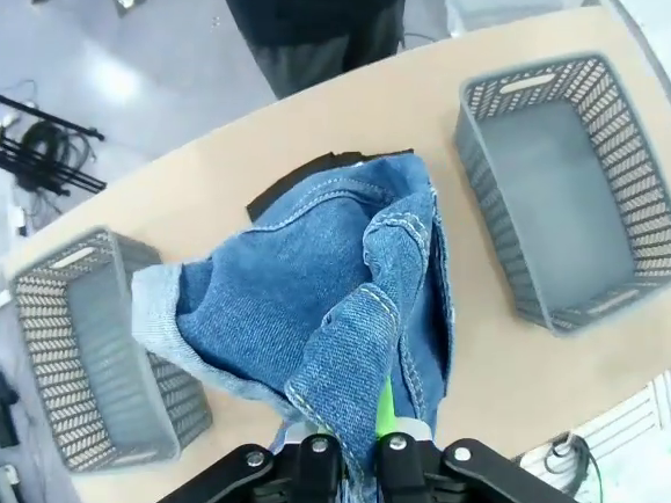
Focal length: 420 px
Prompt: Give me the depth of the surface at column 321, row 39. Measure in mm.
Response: about 631mm

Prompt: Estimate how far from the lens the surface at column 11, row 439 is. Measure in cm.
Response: about 147.4cm

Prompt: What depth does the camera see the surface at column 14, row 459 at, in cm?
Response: about 152.3cm

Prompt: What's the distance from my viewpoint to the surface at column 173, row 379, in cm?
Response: about 48.4cm

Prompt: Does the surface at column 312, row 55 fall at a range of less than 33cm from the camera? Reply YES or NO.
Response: NO

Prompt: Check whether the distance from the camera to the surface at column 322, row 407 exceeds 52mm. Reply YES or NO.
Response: YES

